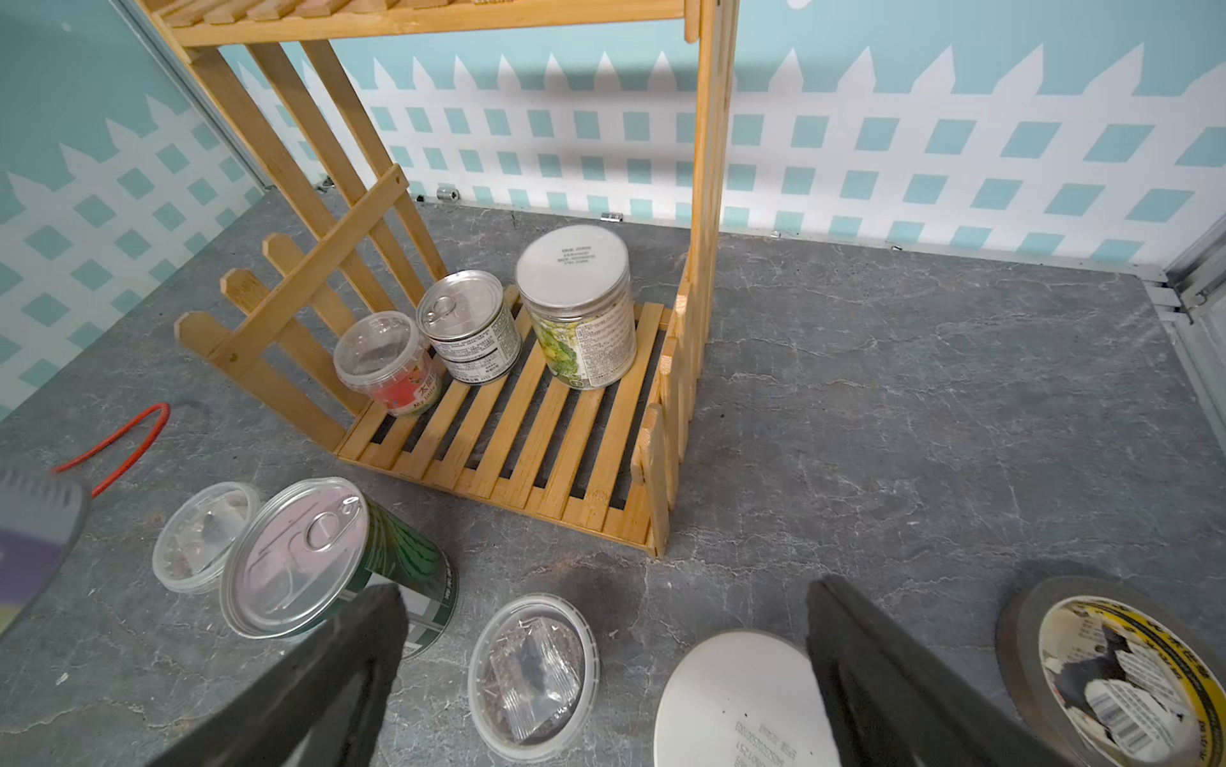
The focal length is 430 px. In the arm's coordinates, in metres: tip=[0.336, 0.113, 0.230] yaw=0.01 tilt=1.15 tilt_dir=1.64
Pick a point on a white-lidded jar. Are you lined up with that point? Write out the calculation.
White-lidded jar: pixel (572, 270)
Going straight down, the gripper lands at: (649, 700)
Offset right in the picture ~ -0.038 m
Offset up in the picture ~ 0.233 m
Picture right, in the arm's axes = (cos(yaw), sin(yaw)) = (cos(0.01), sin(0.01)) = (1.000, 0.010)
Picture up, in the arm's axes = (-sin(yaw), cos(yaw)) = (-0.010, 1.000)
Move = offset right * picture right + offset up * picture up = -0.038 * (1.000, 0.010) + 0.233 * (-0.010, 1.000) = (-0.040, 0.233) m
Goal = tip + move = (0.336, 0.113) + (-0.040, 0.233) = (0.296, 0.346) m
Length of the move = sqrt((-0.040)**2 + 0.233**2) = 0.236 m
Lined up (within 0.02 m)? 0.236 >= 0.02, so no
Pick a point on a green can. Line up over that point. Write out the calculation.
Green can: pixel (321, 544)
Going straight down, the gripper lands at: (649, 700)
Offset right in the picture ~ -0.164 m
Offset up in the picture ~ 0.054 m
Picture right, in the arm's axes = (cos(yaw), sin(yaw)) = (cos(0.01), sin(0.01)) = (1.000, 0.010)
Picture up, in the arm's axes = (-sin(yaw), cos(yaw)) = (-0.010, 1.000)
Move = offset right * picture right + offset up * picture up = -0.164 * (1.000, 0.010) + 0.054 * (-0.010, 1.000) = (-0.165, 0.052) m
Goal = tip + move = (0.336, 0.113) + (-0.165, 0.052) = (0.171, 0.165) m
Length of the move = sqrt((-0.165)**2 + 0.052**2) = 0.173 m
Lined up before moving (within 0.02 m)? 0.173 >= 0.02, so no
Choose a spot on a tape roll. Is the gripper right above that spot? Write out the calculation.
Tape roll: pixel (1113, 675)
Going straight down, the gripper lands at: (649, 700)
Offset right in the picture ~ 0.258 m
Offset up in the picture ~ 0.010 m
Picture right, in the arm's axes = (cos(yaw), sin(yaw)) = (cos(0.01), sin(0.01)) = (1.000, 0.010)
Picture up, in the arm's axes = (-sin(yaw), cos(yaw)) = (-0.010, 1.000)
Move = offset right * picture right + offset up * picture up = 0.258 * (1.000, 0.010) + 0.010 * (-0.010, 1.000) = (0.258, 0.013) m
Goal = tip + move = (0.336, 0.113) + (0.258, 0.013) = (0.594, 0.126) m
Length of the move = sqrt(0.258**2 + 0.013**2) = 0.258 m
Lined up (within 0.02 m)? 0.258 >= 0.02, so no
